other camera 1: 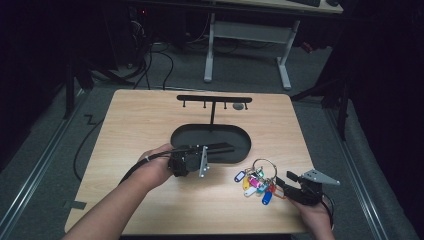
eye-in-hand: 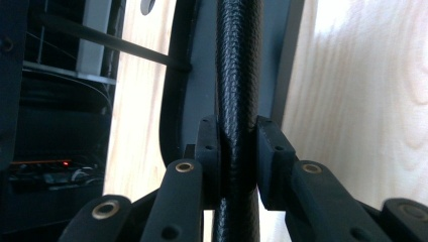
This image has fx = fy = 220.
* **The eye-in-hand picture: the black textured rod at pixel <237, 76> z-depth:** 9.4 centimeters
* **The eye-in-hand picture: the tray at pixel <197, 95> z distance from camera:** 28.5 centimeters
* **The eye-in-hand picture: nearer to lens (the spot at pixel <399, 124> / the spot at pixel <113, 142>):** the spot at pixel <399, 124>
